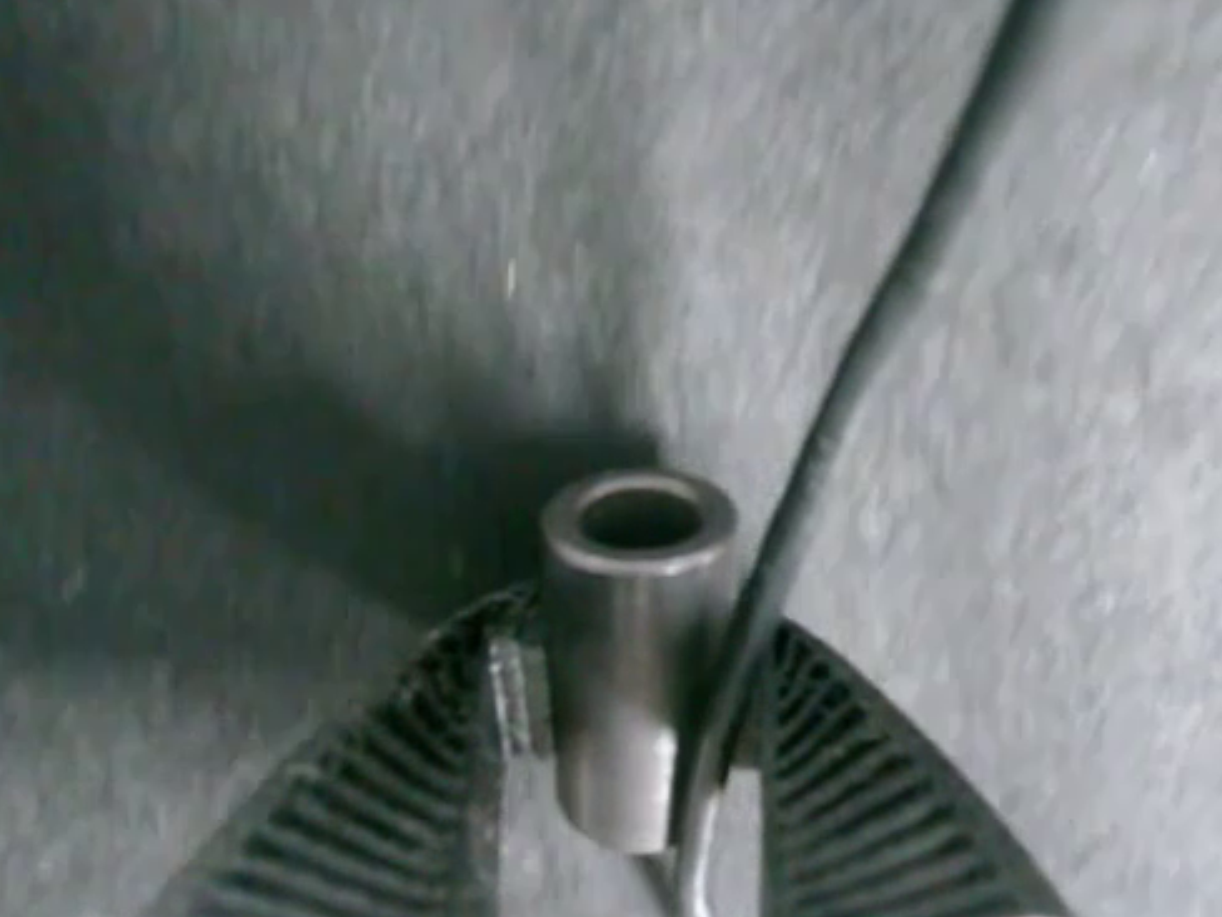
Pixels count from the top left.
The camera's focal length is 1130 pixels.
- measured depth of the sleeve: 111 mm.
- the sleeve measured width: 16 mm.
